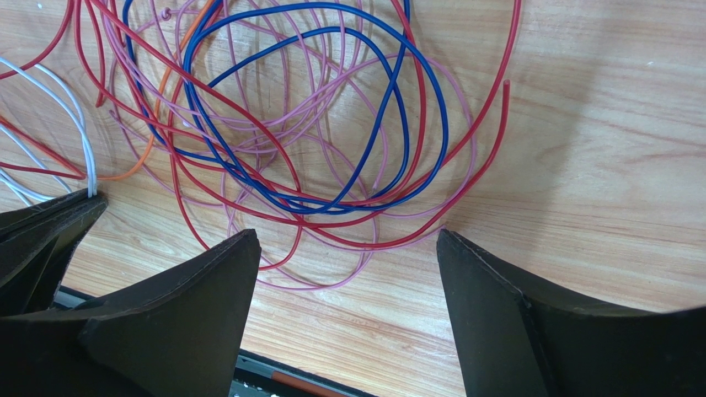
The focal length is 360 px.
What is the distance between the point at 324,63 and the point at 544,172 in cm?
9.1

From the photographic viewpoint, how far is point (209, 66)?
149mm

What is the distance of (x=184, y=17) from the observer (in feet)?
0.47

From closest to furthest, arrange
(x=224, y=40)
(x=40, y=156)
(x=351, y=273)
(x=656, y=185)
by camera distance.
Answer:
(x=656, y=185) → (x=224, y=40) → (x=351, y=273) → (x=40, y=156)

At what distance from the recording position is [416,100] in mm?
131

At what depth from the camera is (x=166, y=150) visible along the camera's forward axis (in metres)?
0.18

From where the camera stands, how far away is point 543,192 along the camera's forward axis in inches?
5.23

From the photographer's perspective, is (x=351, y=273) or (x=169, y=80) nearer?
(x=169, y=80)

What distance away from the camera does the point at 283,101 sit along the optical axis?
14.7 centimetres

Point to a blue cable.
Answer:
(440, 113)

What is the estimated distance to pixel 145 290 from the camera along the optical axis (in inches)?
3.27

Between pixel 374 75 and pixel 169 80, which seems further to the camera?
pixel 169 80

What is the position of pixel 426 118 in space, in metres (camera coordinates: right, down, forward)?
(0.029, -0.029, 0.133)

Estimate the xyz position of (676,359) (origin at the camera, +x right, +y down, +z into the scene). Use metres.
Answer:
(0.041, 0.020, 0.044)

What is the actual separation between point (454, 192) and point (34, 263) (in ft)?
0.65

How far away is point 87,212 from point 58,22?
9.5cm

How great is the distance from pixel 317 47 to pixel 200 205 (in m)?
0.11

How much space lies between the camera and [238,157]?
0.17 m
